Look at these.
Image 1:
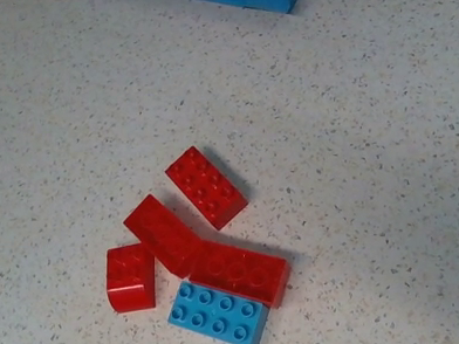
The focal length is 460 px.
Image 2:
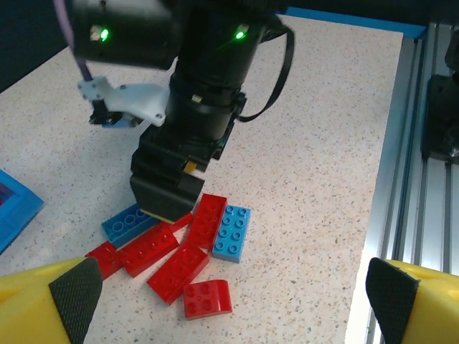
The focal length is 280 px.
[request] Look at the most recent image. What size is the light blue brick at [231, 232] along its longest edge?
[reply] Approx. 6.6 cm
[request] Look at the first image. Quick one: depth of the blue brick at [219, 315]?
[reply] Approx. 31.2 cm
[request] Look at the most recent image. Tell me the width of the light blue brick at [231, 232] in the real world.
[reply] Approx. 3.3 cm
